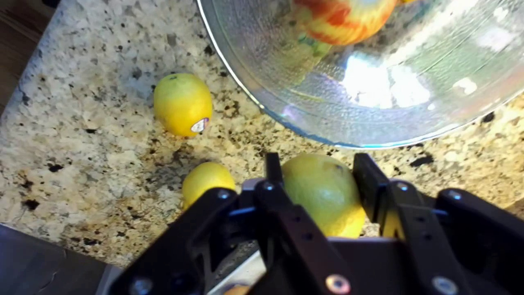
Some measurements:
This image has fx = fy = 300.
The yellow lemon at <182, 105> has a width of 0.054 m.
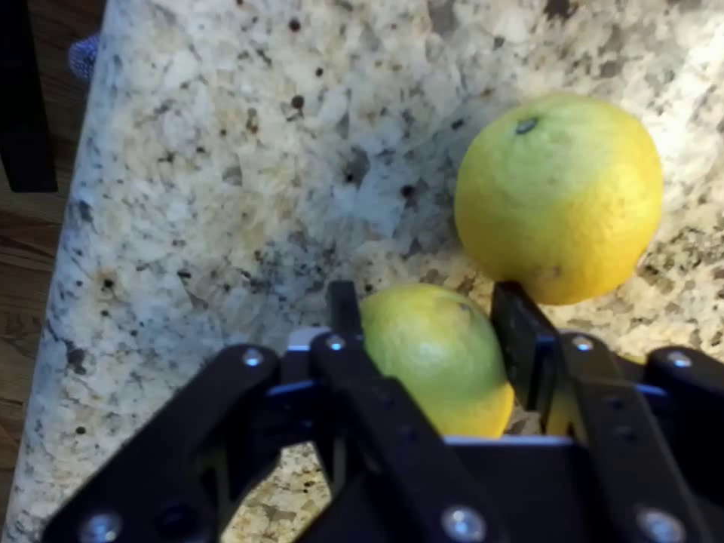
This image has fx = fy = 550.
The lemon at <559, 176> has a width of 0.054 m.
